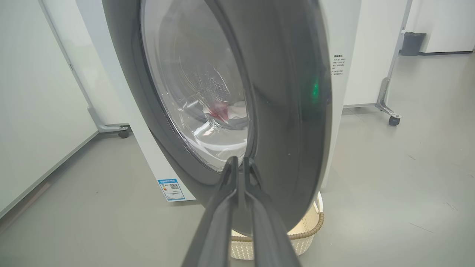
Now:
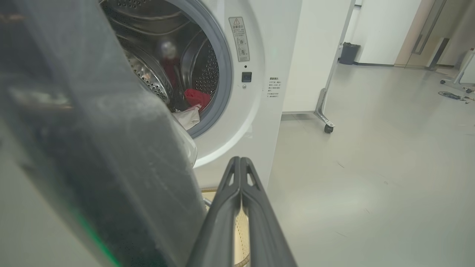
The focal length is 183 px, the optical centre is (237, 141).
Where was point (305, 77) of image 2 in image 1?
[363, 68]
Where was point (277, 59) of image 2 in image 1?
[342, 38]
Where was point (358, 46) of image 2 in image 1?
[423, 35]
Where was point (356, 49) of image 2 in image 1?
[420, 38]
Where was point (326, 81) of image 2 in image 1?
[388, 70]
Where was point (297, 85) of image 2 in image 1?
[355, 76]
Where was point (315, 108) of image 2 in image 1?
[376, 100]
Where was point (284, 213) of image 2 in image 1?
[348, 201]
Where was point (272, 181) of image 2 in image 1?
[332, 172]
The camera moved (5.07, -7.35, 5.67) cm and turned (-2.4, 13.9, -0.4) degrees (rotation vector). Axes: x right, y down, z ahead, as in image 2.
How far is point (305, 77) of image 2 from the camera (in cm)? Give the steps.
In image 1: (363, 68)
Lens distortion: small
Without the rotation = (363, 68) rotated by (2.4, -13.9, 0.4) degrees = (308, 69)
Shift in y = 69 - 77 = -8 px, too small to triangulate
Estimated depth: about 99.5 cm
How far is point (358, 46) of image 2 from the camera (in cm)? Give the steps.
In image 1: (423, 35)
Lens distortion: too large to triangulate
Estimated depth: about 244.0 cm
